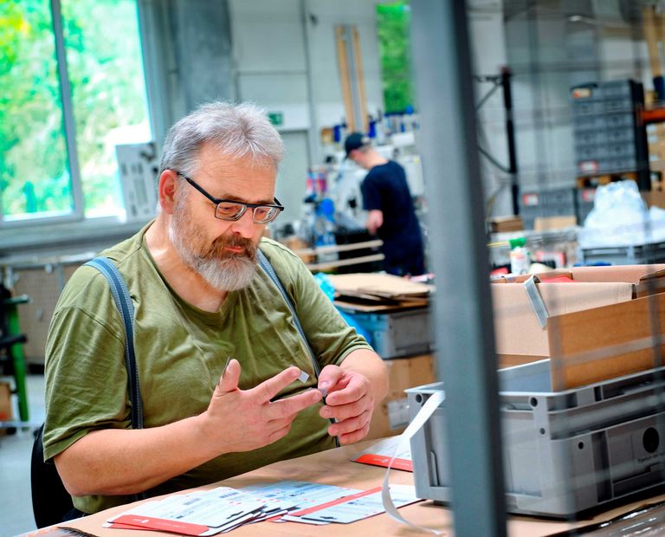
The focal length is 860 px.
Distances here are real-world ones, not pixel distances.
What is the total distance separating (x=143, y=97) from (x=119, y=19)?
0.86 m

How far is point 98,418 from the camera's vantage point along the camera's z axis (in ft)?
5.18

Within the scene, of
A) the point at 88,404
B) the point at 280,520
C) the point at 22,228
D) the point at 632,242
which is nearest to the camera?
the point at 280,520

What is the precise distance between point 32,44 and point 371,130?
11.6ft

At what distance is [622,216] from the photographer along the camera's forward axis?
12.1 feet

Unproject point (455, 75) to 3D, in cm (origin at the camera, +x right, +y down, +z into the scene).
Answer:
(10, -15, 67)

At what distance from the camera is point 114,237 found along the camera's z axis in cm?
914

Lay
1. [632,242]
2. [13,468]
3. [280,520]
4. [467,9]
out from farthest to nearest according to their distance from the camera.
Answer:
[13,468]
[632,242]
[280,520]
[467,9]

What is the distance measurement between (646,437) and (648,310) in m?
0.19

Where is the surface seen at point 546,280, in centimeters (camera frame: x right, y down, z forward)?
(42, 2, 170)

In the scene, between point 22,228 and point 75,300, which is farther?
point 22,228

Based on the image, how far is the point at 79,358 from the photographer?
1.61m

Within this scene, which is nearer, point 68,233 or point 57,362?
point 57,362

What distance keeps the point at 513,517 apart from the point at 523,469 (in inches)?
3.1

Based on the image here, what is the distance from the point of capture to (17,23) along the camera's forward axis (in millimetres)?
8586

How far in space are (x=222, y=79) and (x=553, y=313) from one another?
8.23 m

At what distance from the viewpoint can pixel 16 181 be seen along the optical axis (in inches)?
339

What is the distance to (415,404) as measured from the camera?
129 centimetres

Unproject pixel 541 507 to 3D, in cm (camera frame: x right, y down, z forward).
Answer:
(28, 32, 117)

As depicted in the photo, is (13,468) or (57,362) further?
(13,468)

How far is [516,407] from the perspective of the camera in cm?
116

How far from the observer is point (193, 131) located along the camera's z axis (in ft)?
5.95

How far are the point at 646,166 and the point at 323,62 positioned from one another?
9219mm
